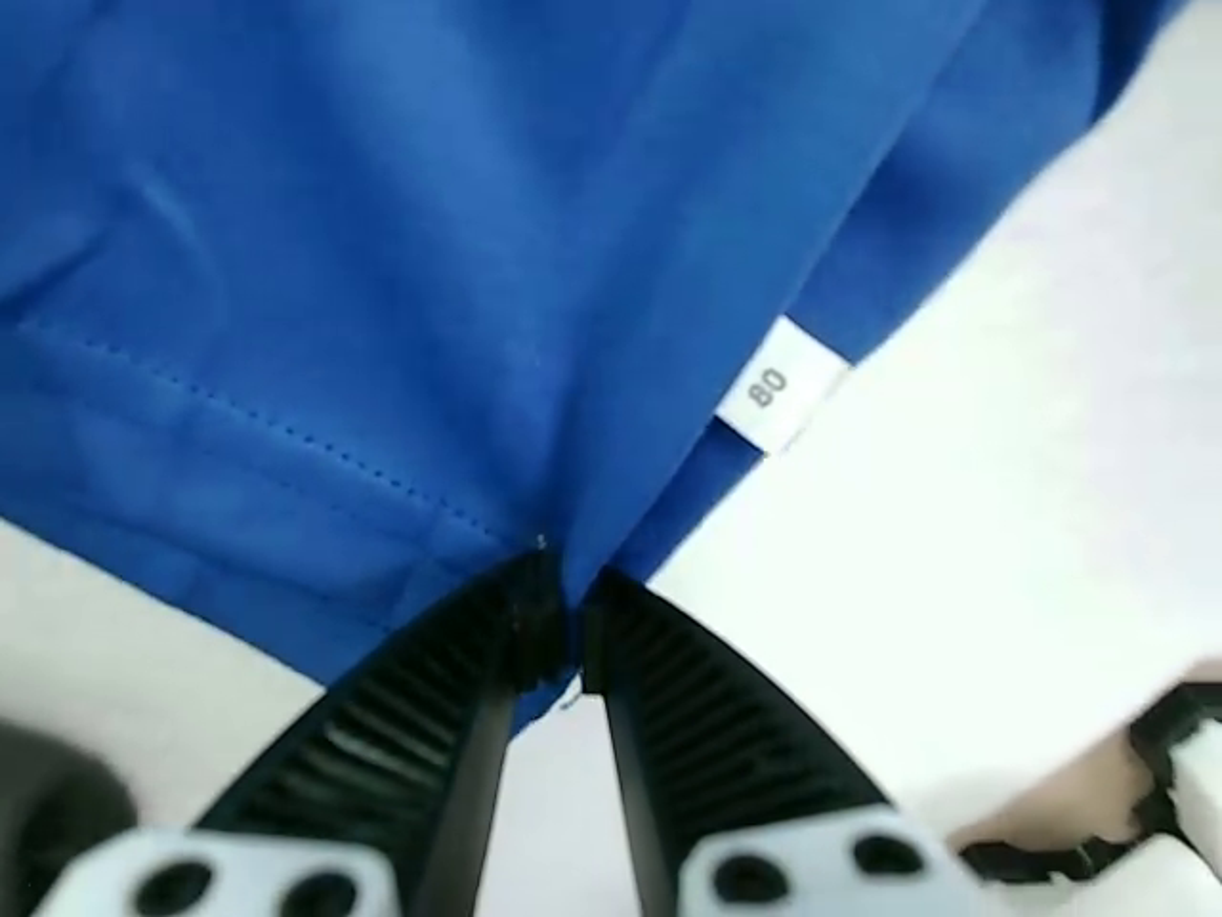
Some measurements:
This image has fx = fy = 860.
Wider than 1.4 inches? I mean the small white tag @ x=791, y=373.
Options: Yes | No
No
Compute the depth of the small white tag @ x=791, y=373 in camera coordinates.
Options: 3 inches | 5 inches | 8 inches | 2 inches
5 inches
